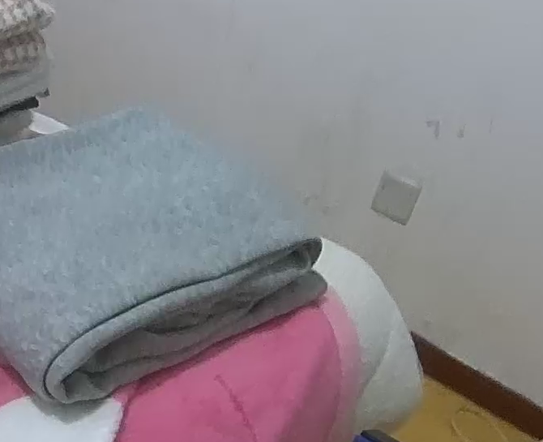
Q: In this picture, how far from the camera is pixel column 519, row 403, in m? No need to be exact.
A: 1.24 m
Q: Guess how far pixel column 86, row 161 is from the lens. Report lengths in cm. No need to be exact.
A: 46 cm
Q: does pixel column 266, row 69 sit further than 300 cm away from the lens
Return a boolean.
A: False
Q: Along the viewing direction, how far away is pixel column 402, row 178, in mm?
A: 1270 mm
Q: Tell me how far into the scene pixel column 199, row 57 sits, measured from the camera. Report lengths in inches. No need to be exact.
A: 56 in
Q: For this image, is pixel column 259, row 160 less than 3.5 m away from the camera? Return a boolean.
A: True
